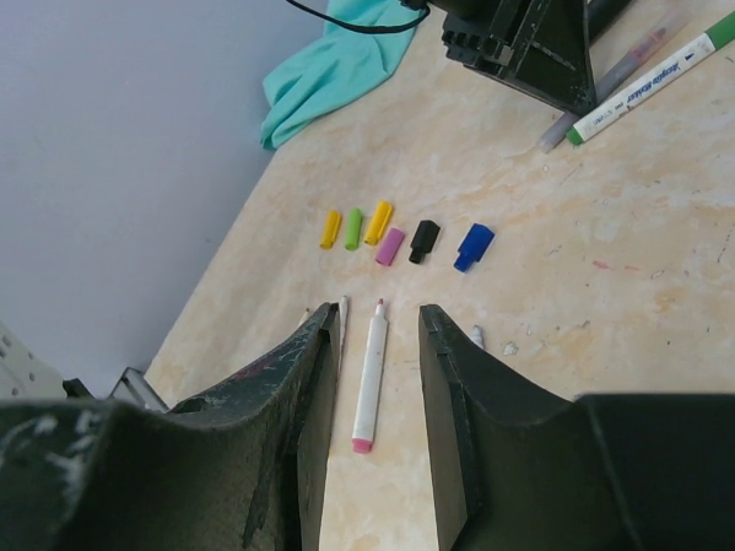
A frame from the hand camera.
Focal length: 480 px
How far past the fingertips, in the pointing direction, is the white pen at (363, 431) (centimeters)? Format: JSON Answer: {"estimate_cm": 3.2}
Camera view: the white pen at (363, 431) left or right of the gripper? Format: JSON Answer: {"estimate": "left"}
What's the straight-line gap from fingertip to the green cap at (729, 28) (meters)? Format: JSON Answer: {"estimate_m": 0.277}
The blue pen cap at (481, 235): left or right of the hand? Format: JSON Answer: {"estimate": "right"}
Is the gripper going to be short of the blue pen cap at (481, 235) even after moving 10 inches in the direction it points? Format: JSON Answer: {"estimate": false}
